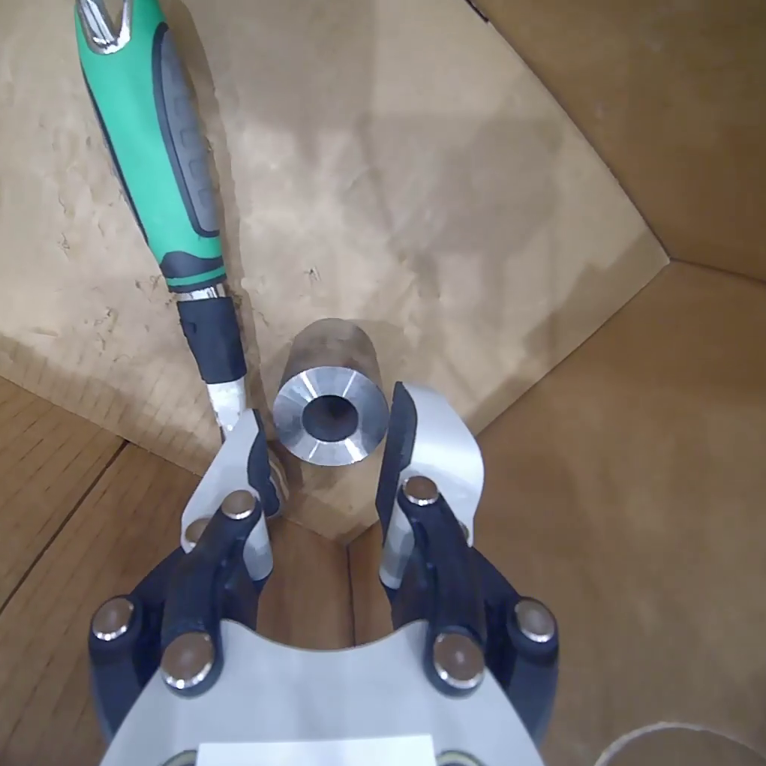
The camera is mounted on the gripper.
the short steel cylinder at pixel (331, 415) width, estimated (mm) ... 36
